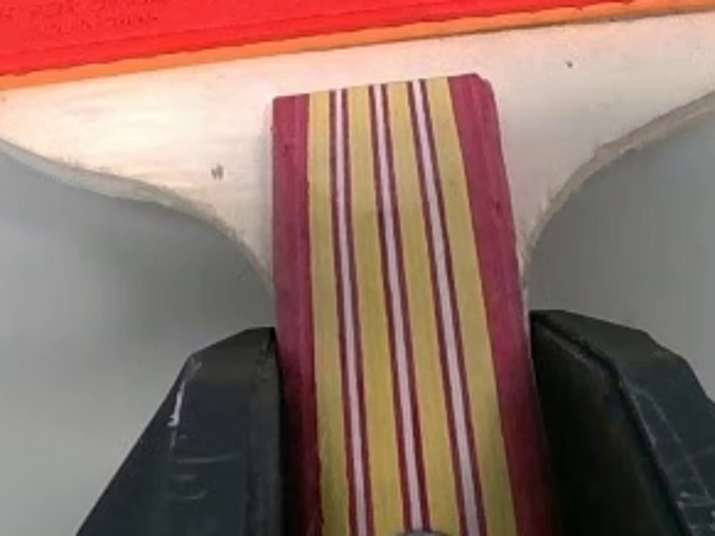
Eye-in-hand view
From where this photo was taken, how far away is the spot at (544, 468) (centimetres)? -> ~9 cm
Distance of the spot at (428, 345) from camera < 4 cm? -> no
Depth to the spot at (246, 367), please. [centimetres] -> ~9 cm
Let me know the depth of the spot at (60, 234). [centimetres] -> ~15 cm
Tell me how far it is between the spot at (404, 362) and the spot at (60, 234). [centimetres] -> ~8 cm
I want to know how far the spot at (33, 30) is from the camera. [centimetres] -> ~12 cm
